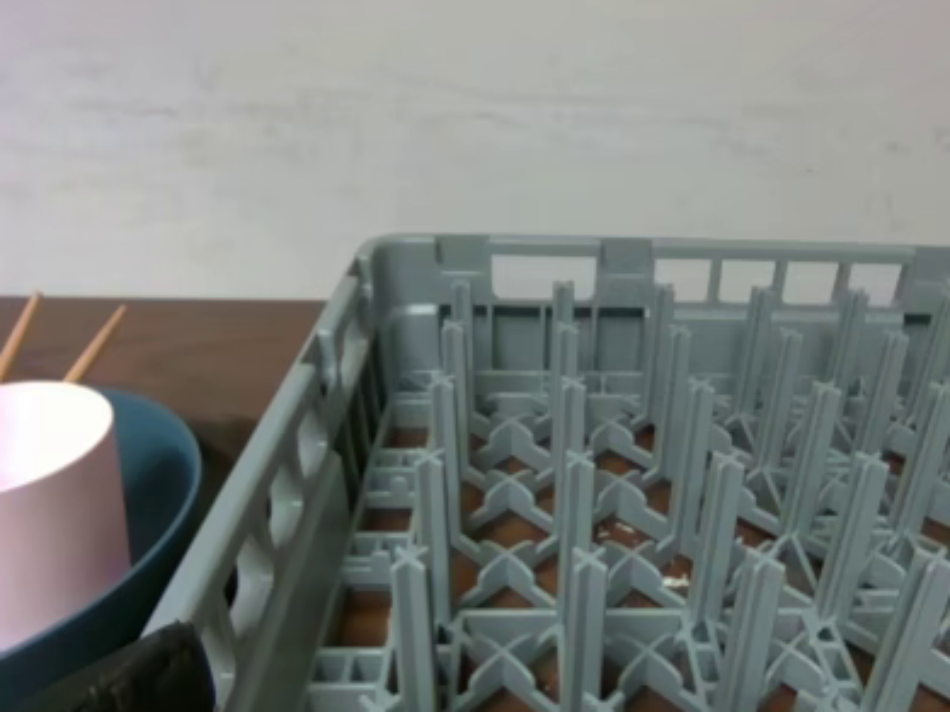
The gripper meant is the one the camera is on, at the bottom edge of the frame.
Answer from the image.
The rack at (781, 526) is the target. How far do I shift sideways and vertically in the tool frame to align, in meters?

right 0.090 / down 0.129

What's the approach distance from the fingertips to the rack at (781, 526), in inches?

9.1

